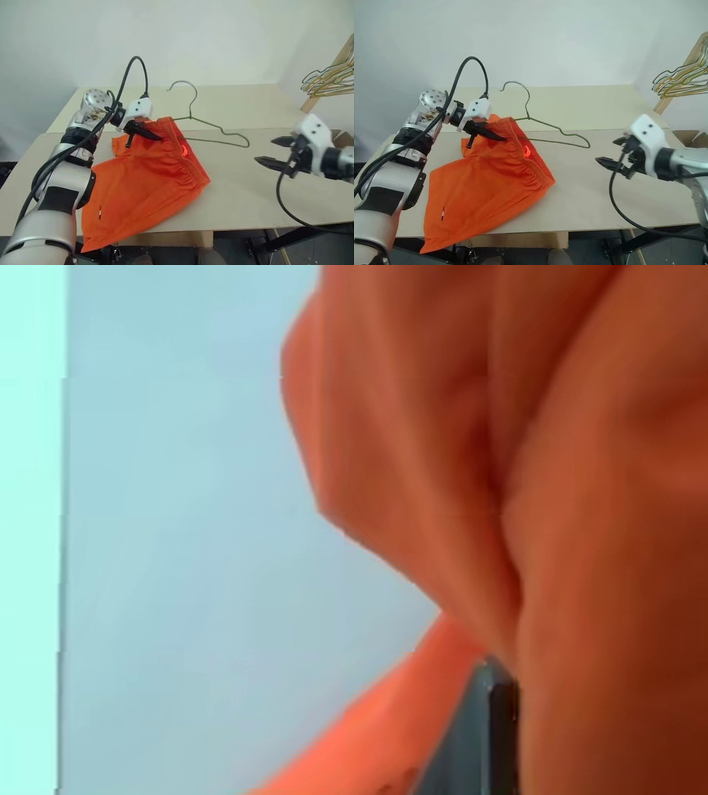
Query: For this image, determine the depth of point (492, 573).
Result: About 73 mm.
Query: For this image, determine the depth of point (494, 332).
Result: About 69 mm.
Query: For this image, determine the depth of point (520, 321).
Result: About 67 mm.
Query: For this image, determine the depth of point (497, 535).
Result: About 73 mm.
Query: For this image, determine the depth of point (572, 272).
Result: About 65 mm.
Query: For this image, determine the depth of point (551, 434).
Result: About 67 mm.
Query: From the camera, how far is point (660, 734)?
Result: 60 mm.
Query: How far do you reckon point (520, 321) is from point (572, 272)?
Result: Straight line: 5 mm.
